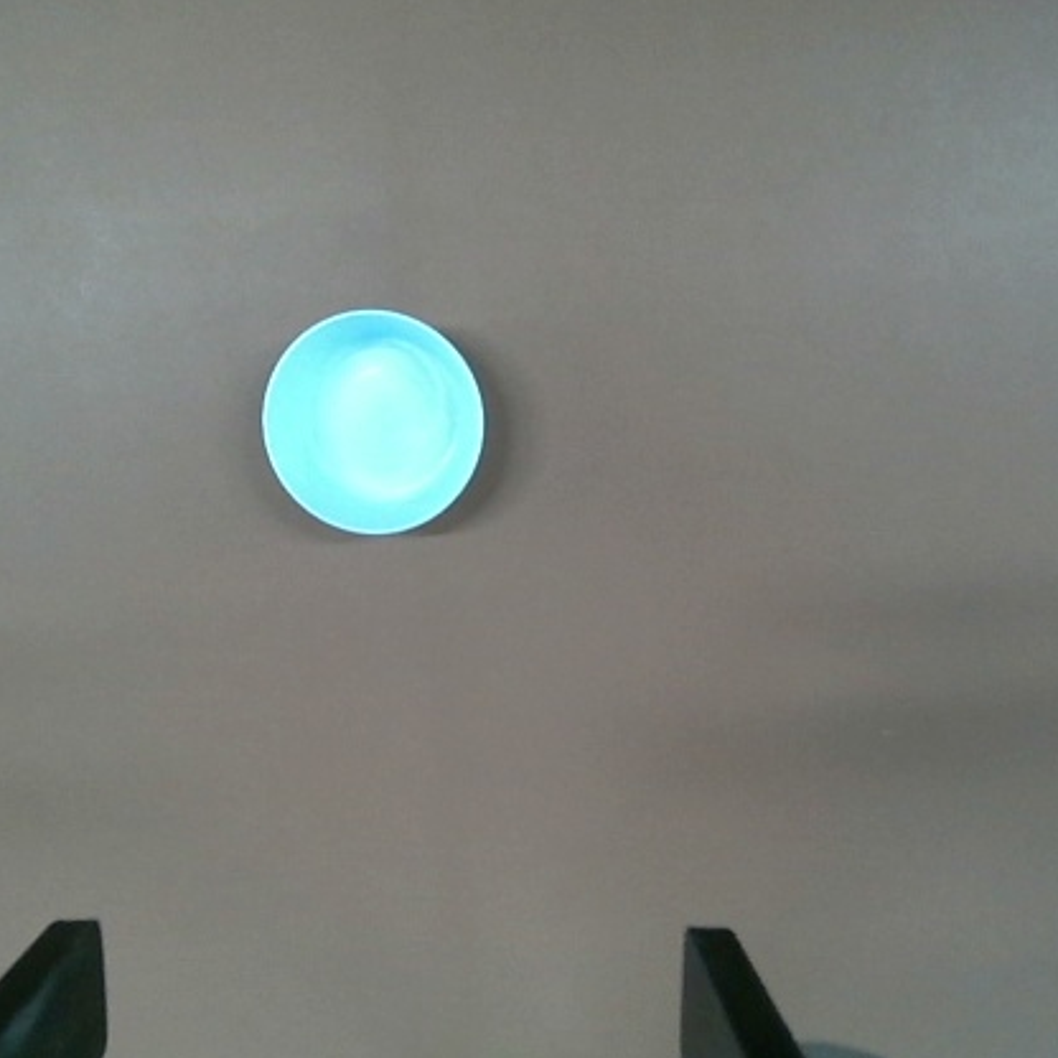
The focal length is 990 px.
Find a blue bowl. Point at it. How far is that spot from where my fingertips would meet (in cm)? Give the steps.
Where the fingertips would meet: pixel (404, 947), depth: about 16.4 cm
Blue bowl: pixel (375, 413), depth: about 56.8 cm
Ahead = object depth - fingertip depth = 56.8 - 16.4 = 40.4 cm
Right of the fingertips: about -4.3 cm
Down from the fingertips: about -16.1 cm
Total distance = sqrt(ahead^2 + right^2 + down^2) = sqrt(40.4^2 + (-4.3)^2 + (-16.1)^2) = 43.7 cm
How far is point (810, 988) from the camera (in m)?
0.62
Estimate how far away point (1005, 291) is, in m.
0.53
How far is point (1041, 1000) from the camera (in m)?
0.61
